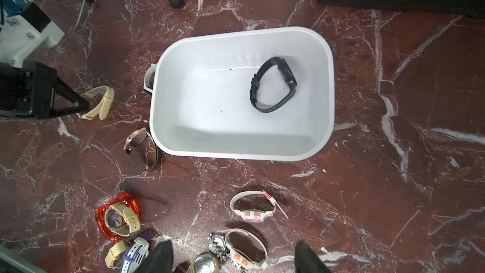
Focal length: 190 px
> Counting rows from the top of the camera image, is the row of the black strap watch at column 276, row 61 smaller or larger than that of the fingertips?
Smaller.
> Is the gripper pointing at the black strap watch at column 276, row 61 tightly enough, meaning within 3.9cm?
No.
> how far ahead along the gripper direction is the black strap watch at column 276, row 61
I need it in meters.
0.234m forward.
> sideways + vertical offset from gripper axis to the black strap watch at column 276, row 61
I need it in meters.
0.066m right, 0.067m up.
